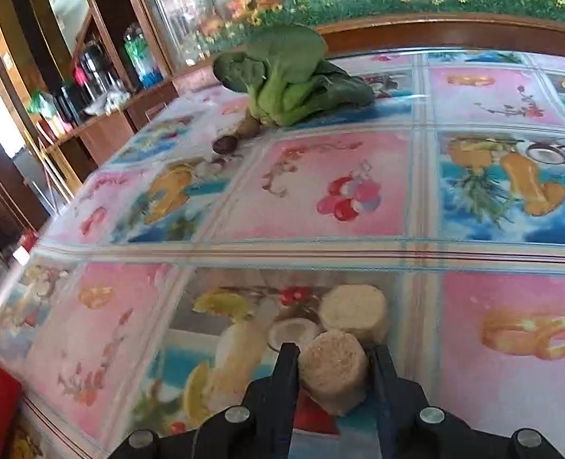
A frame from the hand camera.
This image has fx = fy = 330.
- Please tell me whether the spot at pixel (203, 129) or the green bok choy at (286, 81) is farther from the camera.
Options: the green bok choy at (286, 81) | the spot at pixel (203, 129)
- the spot at pixel (203, 129)
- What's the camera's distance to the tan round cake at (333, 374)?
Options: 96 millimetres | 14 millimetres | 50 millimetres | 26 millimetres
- 96 millimetres
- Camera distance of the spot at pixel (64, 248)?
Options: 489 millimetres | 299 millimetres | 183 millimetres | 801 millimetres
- 299 millimetres
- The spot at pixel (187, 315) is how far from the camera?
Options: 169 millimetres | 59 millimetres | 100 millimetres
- 169 millimetres
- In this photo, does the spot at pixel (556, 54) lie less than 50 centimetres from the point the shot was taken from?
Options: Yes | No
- No
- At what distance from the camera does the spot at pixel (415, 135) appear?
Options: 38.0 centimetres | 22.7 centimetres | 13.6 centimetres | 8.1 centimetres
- 22.7 centimetres
